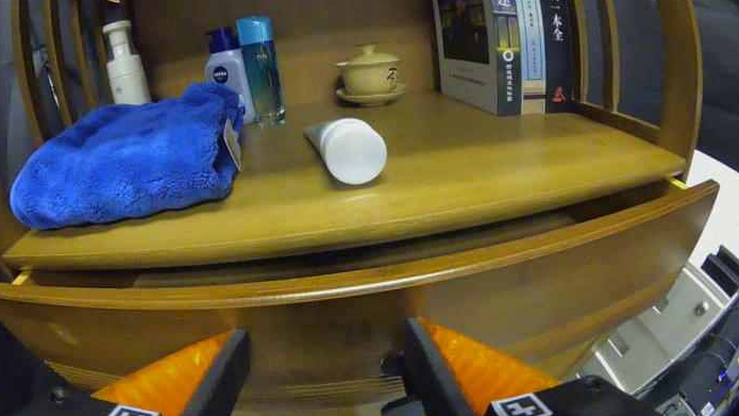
> camera to point (264, 3) longer than camera to point (525, 17)? True or false?
true
> Okay, point (381, 340) versus point (298, 82): which one's closer to the camera?
point (381, 340)
> For this image, determine the depth of point (208, 235). Round it.
about 18 cm
> How far from the camera would you say point (304, 262) is? Round it.
about 19 cm
